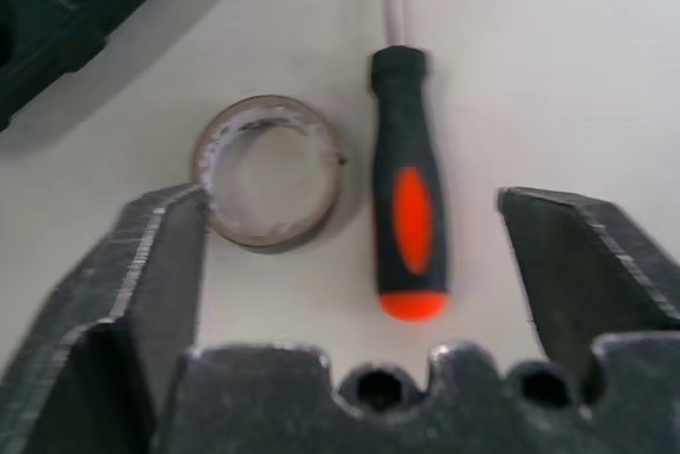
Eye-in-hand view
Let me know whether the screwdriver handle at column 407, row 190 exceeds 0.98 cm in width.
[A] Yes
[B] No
A
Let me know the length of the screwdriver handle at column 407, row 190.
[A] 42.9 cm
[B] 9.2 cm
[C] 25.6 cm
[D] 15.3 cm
B
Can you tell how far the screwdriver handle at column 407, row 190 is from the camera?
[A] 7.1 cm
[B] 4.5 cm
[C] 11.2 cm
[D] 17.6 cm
D
